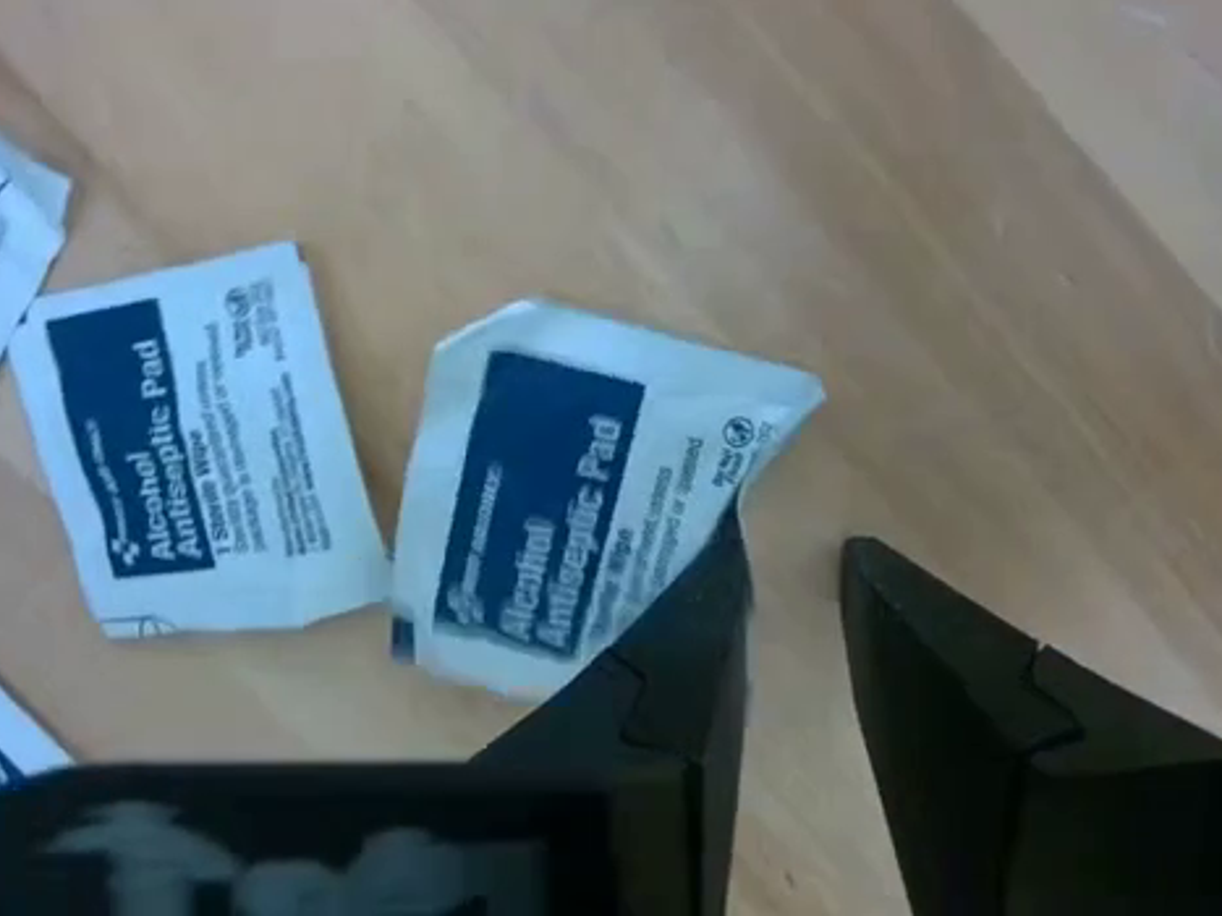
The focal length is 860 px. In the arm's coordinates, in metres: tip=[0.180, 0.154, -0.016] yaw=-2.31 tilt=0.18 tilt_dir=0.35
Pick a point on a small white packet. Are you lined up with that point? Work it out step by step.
Small white packet: at (171, 362)
Going straight down, the gripper lands at: (815, 588)
Gap right in the picture ≈ -0.083 m
Gap up in the picture ≈ 0.027 m
Picture right, in the arm's axes = (cos(yaw), sin(yaw)) = (cos(-2.31), sin(-2.31)) = (-0.674, -0.739)
Picture up, in the arm's axes = (-sin(yaw), cos(yaw)) = (0.739, -0.674)
Move = gap right × picture right + gap up × picture up = -0.083 × (-0.674, -0.739) + 0.027 × (0.739, -0.674) = (0.076, 0.043) m
Target = tip + move = (0.180, 0.154) + (0.076, 0.043) = (0.256, 0.197) m
Length of the move = √(0.076² + 0.043²) = 0.087 m
Lined up (within 0.02 m)? 0.087 ≥ 0.02, so no
